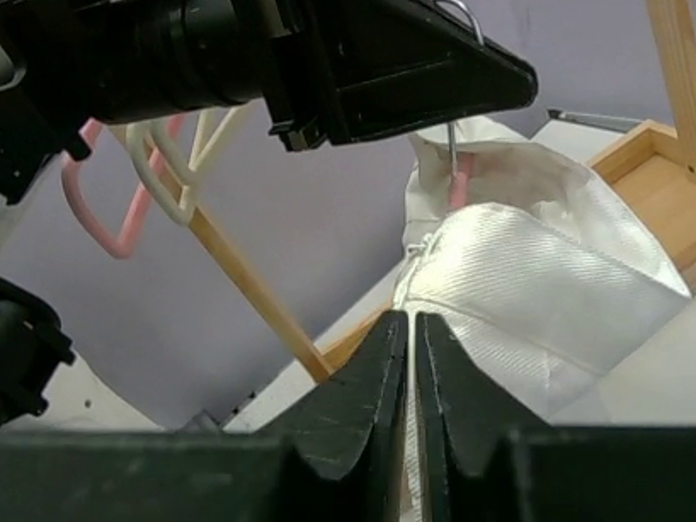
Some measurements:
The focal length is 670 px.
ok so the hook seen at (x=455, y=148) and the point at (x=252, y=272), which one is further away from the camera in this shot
The point at (x=252, y=272) is the farther one.
